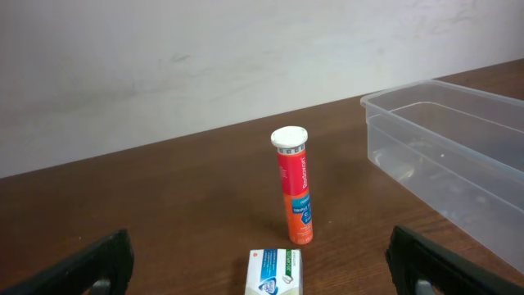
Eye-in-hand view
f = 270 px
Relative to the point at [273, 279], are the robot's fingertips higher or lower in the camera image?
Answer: Higher.
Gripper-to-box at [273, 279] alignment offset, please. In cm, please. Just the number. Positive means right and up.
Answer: (1.1, -14.0)
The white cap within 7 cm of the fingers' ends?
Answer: No.
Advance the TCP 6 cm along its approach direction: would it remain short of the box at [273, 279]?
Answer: Yes.
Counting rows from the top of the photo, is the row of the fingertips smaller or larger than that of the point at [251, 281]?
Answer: Smaller.
